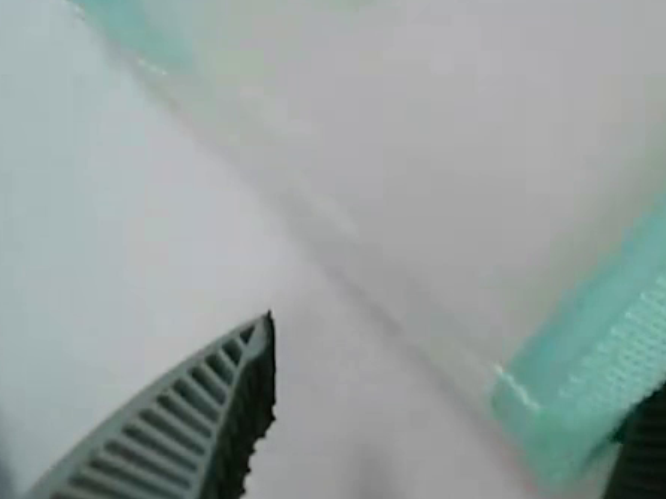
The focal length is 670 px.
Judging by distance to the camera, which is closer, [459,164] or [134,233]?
[459,164]

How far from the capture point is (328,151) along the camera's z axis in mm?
173

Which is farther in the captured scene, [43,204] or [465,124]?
[43,204]

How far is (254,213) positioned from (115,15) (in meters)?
0.104

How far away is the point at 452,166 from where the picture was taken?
0.148 m

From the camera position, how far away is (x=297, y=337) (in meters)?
0.186

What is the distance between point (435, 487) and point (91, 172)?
0.179 m

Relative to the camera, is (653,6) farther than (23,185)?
No

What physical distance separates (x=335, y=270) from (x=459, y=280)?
3.7cm

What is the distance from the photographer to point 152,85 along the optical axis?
22.7cm

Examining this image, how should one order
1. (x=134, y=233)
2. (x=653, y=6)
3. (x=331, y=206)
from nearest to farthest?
(x=653, y=6) < (x=331, y=206) < (x=134, y=233)

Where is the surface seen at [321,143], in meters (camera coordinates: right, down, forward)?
(-0.003, -0.028, 0.175)

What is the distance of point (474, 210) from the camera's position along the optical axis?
5.72 inches

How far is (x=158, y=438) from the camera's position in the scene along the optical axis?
0.311 ft

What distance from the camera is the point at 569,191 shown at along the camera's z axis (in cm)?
13.1

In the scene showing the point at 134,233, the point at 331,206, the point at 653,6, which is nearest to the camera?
the point at 653,6

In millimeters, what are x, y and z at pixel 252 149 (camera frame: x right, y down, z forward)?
(-23, -29, 194)

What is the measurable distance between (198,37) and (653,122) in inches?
5.49

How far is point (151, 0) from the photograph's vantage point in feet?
0.737

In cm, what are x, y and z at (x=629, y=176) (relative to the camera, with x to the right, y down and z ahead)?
(5.3, -1.3, 12.3)

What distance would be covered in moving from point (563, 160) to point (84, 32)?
201 millimetres

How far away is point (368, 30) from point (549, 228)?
0.065 metres

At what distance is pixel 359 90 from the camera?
16.5 cm
